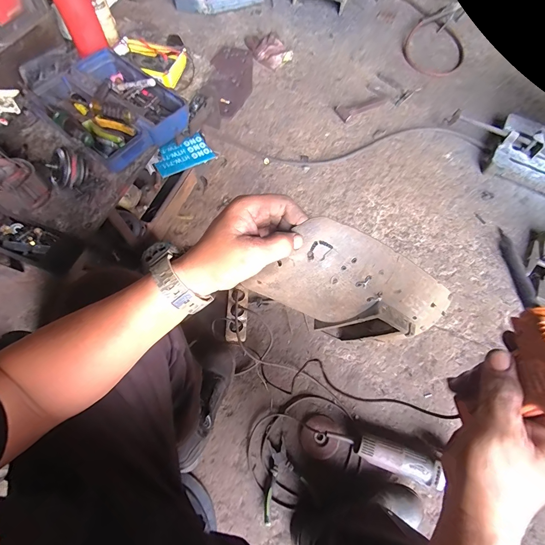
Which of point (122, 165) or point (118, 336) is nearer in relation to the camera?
point (118, 336)

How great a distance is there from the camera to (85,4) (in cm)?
74.5

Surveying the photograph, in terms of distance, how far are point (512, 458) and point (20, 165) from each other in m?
0.820

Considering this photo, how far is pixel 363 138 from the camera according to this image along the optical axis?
1.194 m

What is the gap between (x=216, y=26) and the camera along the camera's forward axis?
145.5 cm

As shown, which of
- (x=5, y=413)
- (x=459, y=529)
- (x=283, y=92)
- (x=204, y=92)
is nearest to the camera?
(x=459, y=529)

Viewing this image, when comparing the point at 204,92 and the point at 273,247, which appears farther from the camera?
the point at 204,92

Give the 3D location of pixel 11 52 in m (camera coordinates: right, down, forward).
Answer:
(-0.607, -0.511, 0.722)

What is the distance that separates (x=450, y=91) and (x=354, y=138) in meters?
0.542

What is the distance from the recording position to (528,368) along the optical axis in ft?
0.759

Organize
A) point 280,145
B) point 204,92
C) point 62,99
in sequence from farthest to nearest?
point 280,145 → point 204,92 → point 62,99

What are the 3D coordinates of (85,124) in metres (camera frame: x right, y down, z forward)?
(-0.388, -0.308, 0.645)

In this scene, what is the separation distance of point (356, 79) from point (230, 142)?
0.656 meters

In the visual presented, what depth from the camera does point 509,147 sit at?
110.6 cm

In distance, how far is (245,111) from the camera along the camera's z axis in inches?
48.17

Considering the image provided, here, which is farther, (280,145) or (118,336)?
(280,145)

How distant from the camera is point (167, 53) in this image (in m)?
0.805

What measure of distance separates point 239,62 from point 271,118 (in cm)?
35.7

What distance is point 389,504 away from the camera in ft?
2.176

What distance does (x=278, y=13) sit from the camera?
5.073ft

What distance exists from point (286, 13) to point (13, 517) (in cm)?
199.2

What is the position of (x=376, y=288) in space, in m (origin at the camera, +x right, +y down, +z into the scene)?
(0.120, 0.019, 0.360)

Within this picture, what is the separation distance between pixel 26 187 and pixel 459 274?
3.700 feet
